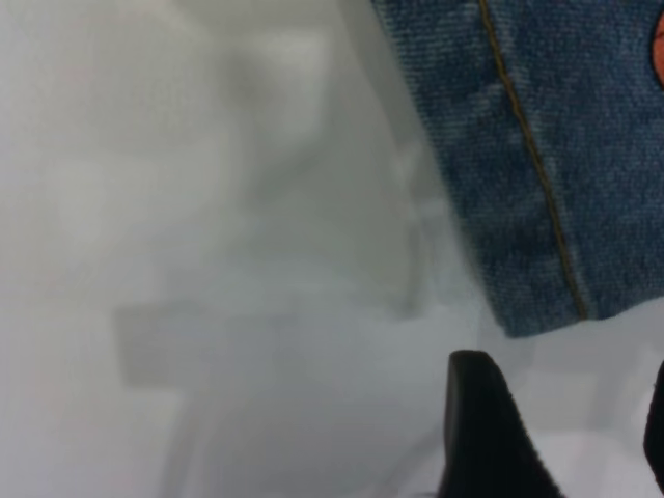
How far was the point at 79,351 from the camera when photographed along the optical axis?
0.445ft

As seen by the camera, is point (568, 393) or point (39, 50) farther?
point (568, 393)

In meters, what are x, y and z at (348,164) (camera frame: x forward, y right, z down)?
(0.125, 0.002, -0.018)

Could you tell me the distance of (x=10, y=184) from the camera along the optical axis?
0.393 feet

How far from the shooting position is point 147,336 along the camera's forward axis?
136 millimetres

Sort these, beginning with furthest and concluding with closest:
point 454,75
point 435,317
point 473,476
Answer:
point 435,317
point 454,75
point 473,476

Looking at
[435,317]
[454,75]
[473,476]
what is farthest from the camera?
[435,317]

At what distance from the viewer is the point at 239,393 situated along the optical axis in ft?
0.472

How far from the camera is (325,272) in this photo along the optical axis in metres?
0.134

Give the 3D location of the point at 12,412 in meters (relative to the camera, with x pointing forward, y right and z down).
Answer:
(0.140, -0.071, 0.034)

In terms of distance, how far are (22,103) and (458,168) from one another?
79 millimetres

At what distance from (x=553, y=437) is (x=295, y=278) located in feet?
0.254

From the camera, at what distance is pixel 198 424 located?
0.146 metres

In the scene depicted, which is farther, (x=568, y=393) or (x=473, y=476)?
(x=568, y=393)

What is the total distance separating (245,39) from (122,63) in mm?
22

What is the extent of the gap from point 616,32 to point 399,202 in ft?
0.159

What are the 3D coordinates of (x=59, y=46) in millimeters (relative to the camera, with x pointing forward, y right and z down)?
(111, -48, -36)

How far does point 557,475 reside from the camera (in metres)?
0.163

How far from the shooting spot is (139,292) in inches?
5.17

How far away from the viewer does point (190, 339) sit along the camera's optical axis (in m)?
0.137

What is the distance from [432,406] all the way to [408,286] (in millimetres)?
33

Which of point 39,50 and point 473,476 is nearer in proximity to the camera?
point 473,476

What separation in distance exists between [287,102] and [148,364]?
2.53 inches
